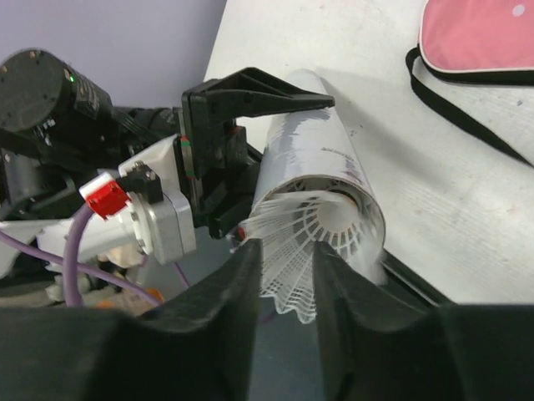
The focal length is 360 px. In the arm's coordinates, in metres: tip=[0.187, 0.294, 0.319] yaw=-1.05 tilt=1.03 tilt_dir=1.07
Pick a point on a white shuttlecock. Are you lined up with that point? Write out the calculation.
White shuttlecock: pixel (297, 219)
Where the gripper would land if lowered vertically: (350, 231)
Gap right in the image ≈ -0.023 m
Gap up in the image ≈ 0.005 m
Image right, in the arm's axes = (cos(yaw), sin(yaw)) = (cos(-1.05), sin(-1.05)) = (0.498, -0.867)
Image up, in the arm's axes = (-sin(yaw), cos(yaw)) = (0.867, 0.498)
Move = gap right × image right + gap up × image up = -0.023 × (0.498, -0.867) + 0.005 × (0.867, 0.498) = (-0.007, 0.022) m
Goal = tip + move = (0.187, 0.294) + (-0.007, 0.022) = (0.180, 0.316) m
Length of the move = √((-0.007)² + 0.022²) = 0.023 m
Lined up (within 0.02 m)? 0.023 ≥ 0.02, so no
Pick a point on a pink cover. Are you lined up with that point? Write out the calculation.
Pink cover: pixel (484, 35)
Where the gripper would land if lowered vertically: (350, 231)
Gap right in the image ≈ 0.001 m
Gap up in the image ≈ 0.177 m
Image right, in the arm's axes = (cos(yaw), sin(yaw)) = (cos(-1.05), sin(-1.05)) = (0.498, -0.867)
Image up, in the arm's axes = (-sin(yaw), cos(yaw)) = (0.867, 0.498)
Move = gap right × image right + gap up × image up = 0.001 × (0.498, -0.867) + 0.177 × (0.867, 0.498) = (0.154, 0.087) m
Goal = tip + move = (0.187, 0.294) + (0.154, 0.087) = (0.341, 0.381) m
Length of the move = √(0.154² + 0.087²) = 0.177 m
Lined up (within 0.02 m)? 0.177 ≥ 0.02, so no
